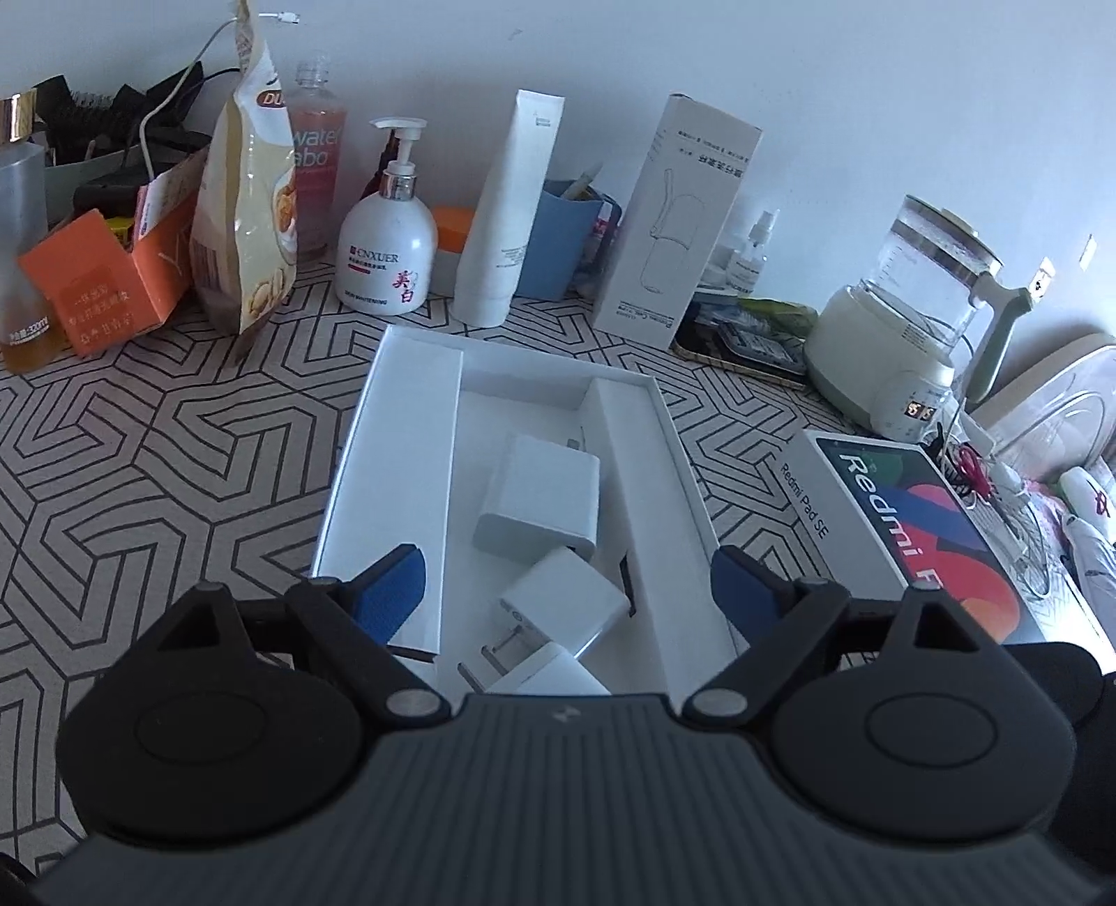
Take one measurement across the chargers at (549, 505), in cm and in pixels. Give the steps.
Real size ≈ 5.1 cm
Opposite edges: (487, 489), (597, 519)
Apparent size = √((597 - 487)² + (519 - 489)²) = 114 px
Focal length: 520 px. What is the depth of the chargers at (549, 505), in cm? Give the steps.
Depth = focal length · real size / apparent size = 520 · 5.1 / 114 = 23.3 cm
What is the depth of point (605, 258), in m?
0.45
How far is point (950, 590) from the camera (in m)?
0.25
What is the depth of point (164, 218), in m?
0.23
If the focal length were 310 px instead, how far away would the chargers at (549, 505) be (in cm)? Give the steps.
Depth = focal length · real size / apparent size = 310 · 5.1 / 114 = 13.9 cm
